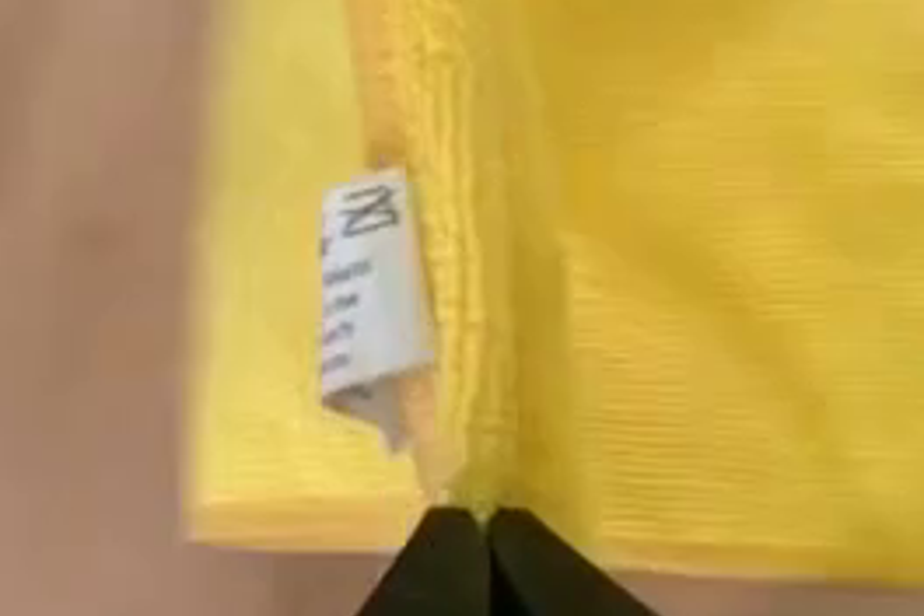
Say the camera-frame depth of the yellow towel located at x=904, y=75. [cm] 21.2 centimeters
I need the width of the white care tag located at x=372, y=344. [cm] 1.2 centimeters
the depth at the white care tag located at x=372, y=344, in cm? 12.5 centimeters
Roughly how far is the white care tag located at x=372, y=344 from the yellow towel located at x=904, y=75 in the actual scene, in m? 0.142 meters
